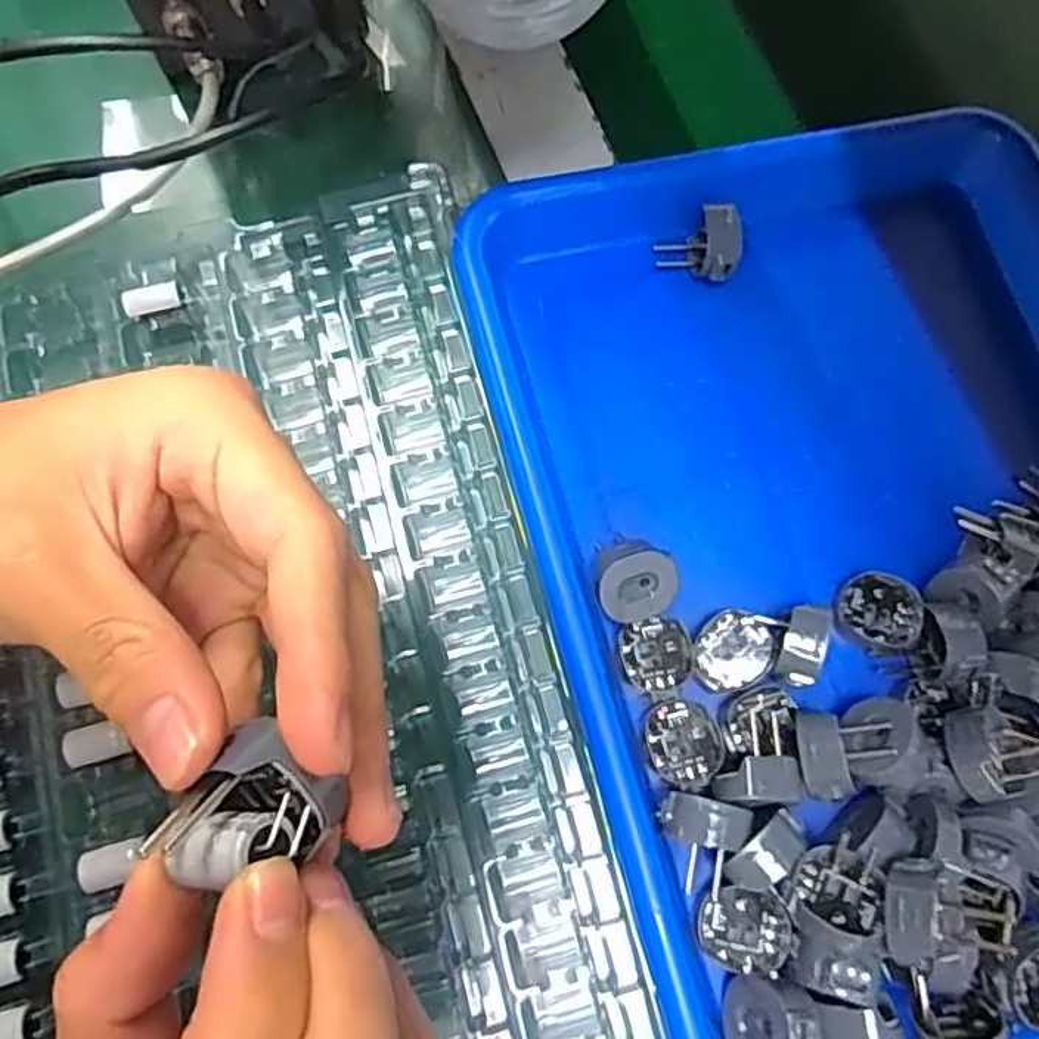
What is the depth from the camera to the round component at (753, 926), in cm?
25.7
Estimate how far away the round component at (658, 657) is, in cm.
28.2
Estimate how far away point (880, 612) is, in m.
0.287
